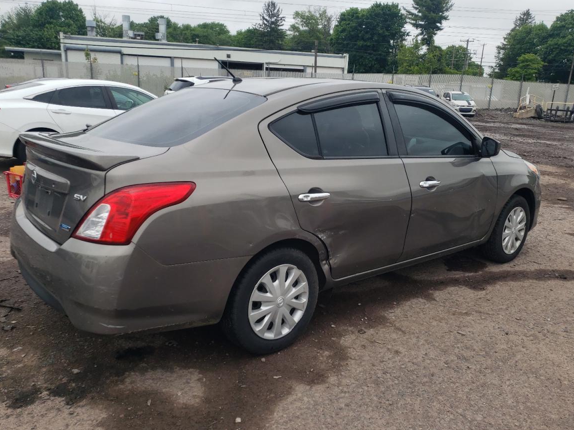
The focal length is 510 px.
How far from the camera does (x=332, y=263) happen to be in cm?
340

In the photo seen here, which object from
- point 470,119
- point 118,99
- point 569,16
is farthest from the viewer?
point 569,16

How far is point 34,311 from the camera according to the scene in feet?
12.1

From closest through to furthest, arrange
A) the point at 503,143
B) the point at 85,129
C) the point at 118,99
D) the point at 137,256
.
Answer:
the point at 137,256 < the point at 85,129 < the point at 118,99 < the point at 503,143

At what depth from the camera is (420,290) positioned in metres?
4.39

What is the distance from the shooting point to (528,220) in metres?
5.19

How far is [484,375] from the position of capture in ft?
10.1

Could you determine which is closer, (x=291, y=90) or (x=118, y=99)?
(x=291, y=90)

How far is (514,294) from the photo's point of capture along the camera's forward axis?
436 centimetres

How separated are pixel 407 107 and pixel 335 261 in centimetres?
142

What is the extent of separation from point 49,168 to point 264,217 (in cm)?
127

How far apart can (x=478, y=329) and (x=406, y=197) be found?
109cm

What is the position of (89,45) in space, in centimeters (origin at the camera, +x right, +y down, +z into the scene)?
(-1798, -1545, 4626)

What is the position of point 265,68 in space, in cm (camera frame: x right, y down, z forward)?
(-211, -1458, 5042)

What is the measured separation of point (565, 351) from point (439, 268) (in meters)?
1.64

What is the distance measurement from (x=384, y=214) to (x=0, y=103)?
22.2 feet

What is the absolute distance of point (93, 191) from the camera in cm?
260

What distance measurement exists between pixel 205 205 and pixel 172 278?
1.37 feet

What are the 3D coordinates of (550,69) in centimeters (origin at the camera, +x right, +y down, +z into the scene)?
(3805, -2098, 7250)

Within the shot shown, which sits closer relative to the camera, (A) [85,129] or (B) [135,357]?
(B) [135,357]

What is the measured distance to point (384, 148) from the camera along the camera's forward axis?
371 centimetres

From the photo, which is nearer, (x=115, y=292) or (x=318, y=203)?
(x=115, y=292)

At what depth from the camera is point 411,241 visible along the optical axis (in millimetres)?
3885
